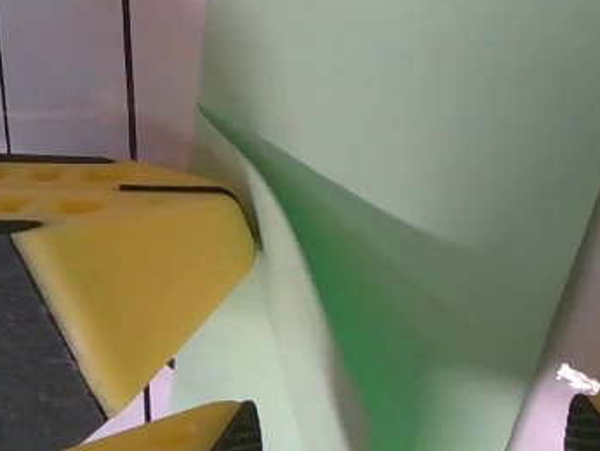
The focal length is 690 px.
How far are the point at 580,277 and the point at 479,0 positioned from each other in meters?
0.040

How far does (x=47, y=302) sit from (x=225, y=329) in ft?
0.185

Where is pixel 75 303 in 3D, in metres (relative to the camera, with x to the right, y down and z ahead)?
(-0.035, 0.012, 0.116)

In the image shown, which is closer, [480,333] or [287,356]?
[480,333]

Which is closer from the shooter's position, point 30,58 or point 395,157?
point 395,157

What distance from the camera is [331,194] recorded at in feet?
0.411

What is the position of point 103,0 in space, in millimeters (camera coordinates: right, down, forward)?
(-50, -58, 182)

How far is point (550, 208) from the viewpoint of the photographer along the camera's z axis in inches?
3.51

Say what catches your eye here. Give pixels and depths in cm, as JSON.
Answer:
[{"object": "paper", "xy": [453, 16], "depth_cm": 9.5}]

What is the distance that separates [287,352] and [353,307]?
26mm

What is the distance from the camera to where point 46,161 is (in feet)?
0.524

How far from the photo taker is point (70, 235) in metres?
0.115

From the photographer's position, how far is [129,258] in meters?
0.121

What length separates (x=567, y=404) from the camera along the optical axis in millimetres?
94

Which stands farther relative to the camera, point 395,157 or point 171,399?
point 171,399

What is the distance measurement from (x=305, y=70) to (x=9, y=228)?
5.5 cm

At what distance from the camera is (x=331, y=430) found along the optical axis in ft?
0.461

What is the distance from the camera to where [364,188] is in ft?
0.387
